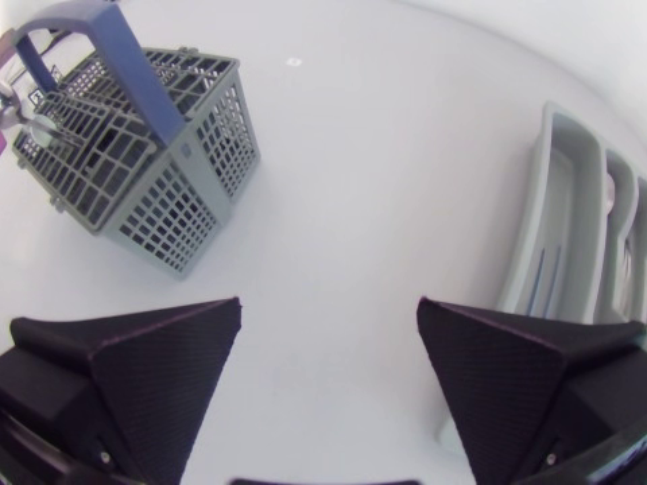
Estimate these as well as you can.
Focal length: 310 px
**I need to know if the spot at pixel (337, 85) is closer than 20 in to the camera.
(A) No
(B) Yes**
B

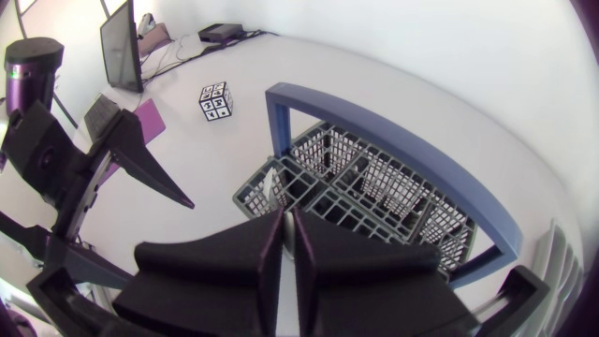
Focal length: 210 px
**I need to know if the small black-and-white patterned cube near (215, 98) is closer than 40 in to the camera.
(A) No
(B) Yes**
B

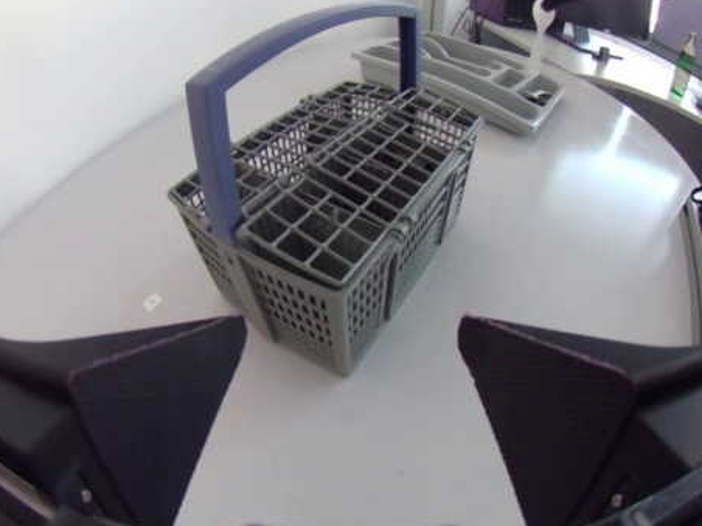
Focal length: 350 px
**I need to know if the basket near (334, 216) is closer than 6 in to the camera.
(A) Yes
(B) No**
B

